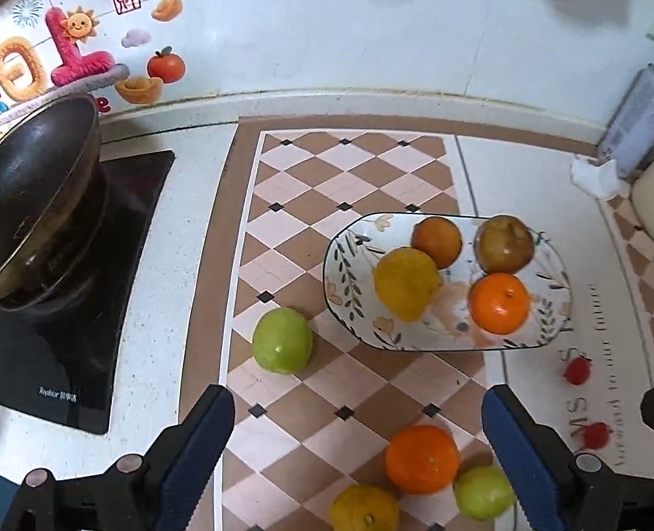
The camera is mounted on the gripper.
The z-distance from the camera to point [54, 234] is 29.1 centimetres.
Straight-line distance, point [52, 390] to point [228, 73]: 49.0 centimetres.
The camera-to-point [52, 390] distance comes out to 32.7 centimetres.
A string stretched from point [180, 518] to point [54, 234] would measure 34.4 centimetres.
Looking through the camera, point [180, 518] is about 6.7 centimetres away.
